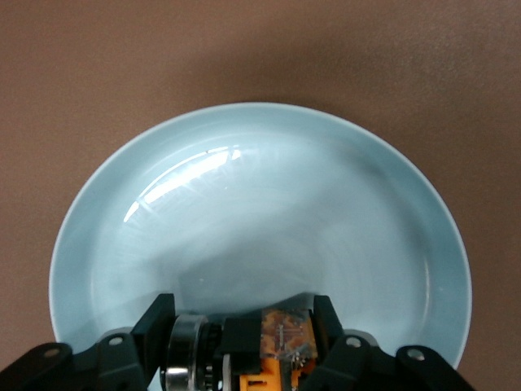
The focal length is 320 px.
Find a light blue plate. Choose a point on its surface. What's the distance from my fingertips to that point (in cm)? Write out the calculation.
Where the fingertips would meet: at (243, 318), depth ≈ 16.4 cm
Light blue plate: at (242, 207), depth ≈ 14.0 cm
Ahead = object depth - fingertip depth = 14.0 - 16.4 = -2.4 cm
Right of the fingertips ≈ 0.1 cm
Down from the fingertips ≈ -5.9 cm
Total distance = √(ahead² + right² + down²) = √((-2.4)² + 0.1² + (-5.9)²) = 6.4 cm
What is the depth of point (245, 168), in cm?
13.5
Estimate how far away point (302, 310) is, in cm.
14.6
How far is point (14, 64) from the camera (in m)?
0.136
